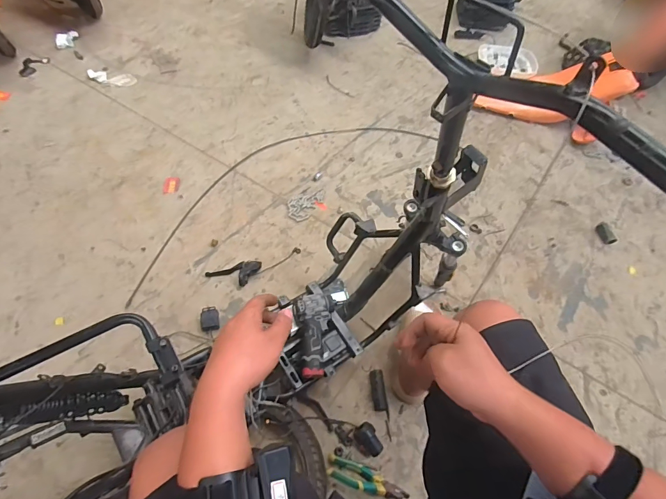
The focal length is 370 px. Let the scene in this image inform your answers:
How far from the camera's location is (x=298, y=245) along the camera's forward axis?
3.927 ft

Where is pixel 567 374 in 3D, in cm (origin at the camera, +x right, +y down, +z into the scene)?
(63.3, 33.8, 102.1)

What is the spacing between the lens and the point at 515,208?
4.468 ft

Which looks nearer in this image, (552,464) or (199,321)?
(552,464)

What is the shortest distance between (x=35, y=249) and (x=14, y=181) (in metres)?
0.29

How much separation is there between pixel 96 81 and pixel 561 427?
77.63 inches

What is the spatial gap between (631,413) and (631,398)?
45 millimetres

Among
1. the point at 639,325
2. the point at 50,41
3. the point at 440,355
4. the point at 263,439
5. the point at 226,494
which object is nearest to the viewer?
the point at 226,494

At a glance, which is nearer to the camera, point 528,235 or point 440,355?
point 440,355

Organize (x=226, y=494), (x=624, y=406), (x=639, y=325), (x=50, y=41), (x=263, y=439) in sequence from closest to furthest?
(x=226, y=494)
(x=263, y=439)
(x=624, y=406)
(x=639, y=325)
(x=50, y=41)

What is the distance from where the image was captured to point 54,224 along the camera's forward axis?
116.4 cm

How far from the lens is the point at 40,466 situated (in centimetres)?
80.6

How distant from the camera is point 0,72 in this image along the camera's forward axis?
154.3cm

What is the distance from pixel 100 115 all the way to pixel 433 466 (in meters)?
1.67

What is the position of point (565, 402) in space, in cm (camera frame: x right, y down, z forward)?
(28.2, 18.6, 45.9)

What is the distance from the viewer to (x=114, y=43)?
1.72 m

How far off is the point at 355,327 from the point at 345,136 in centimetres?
80.0

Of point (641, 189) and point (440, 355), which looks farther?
point (641, 189)

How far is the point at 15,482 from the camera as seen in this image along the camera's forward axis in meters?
0.78

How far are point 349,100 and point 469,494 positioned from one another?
5.014ft

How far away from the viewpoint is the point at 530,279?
1204mm

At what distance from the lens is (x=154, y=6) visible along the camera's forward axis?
1896mm

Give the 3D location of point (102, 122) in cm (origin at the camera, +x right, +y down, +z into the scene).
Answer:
(-92.7, -51.3, 144.3)
